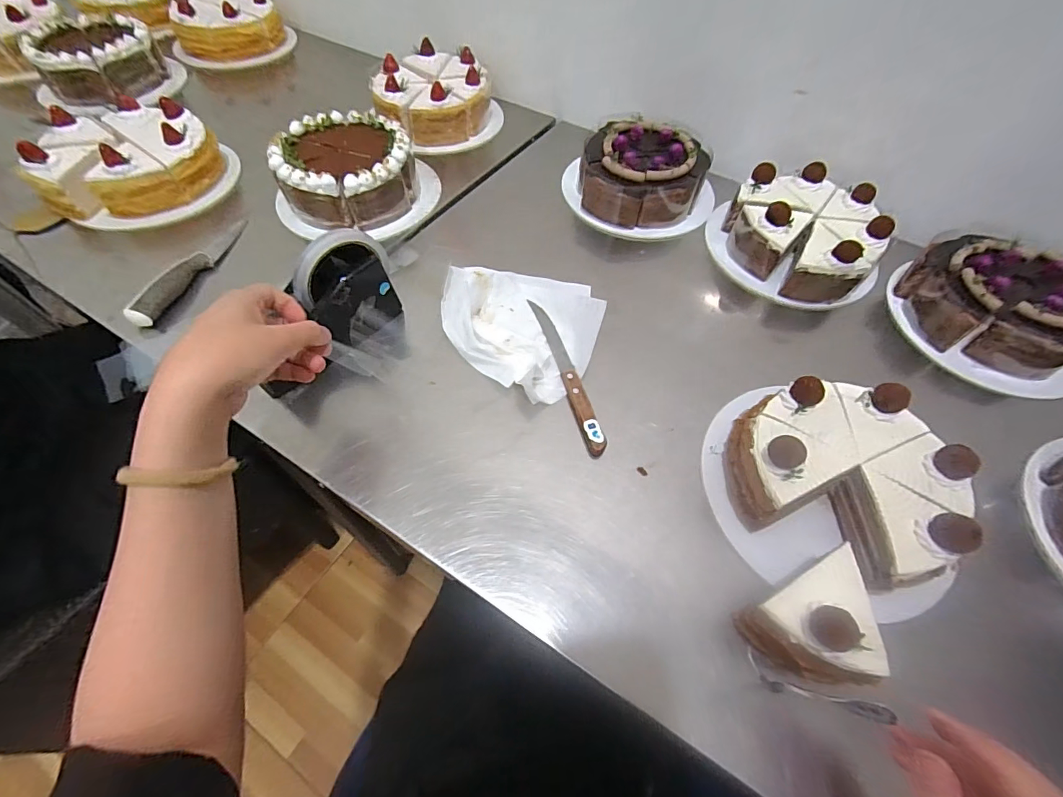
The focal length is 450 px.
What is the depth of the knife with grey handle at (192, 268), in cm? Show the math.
Edge pixels: (133, 325), (243, 220)
Actual size ≈ 17.0 cm
Size in the image = √((243 - 133)² + (325 - 220)²) = 152 px
Distance from the camera = focal length × actual size / size in the image = 450 × 17.0 / 152 = 50.3 cm
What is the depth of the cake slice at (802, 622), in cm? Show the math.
Edge pixels: (828, 553), (874, 683)
Actual size ≈ 9.7 cm
Size in the image = √((874 - 828)² + (683 - 553)²) = 138 px
Distance from the camera = focal length × actual size / size in the image = 450 × 9.7 / 138 = 31.6 cm
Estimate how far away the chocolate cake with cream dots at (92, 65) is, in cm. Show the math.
Edge pixels: (30, 65), (161, 53)
Actual size ≈ 20.8 cm
Size in the image = √((161 - 30)² + (65 - 53)²) = 132 px
Distance from the camera = focal length × actual size / size in the image = 450 × 20.8 / 132 = 70.9 cm
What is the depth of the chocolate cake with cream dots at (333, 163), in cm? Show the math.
Edge pixels: (267, 160), (416, 160)
Actual size ≈ 19.1 cm
Size in the image = 416 - 267 = 149 px
Distance from the camera = focal length × actual size / size in the image = 450 × 19.1 / 149 = 57.7 cm
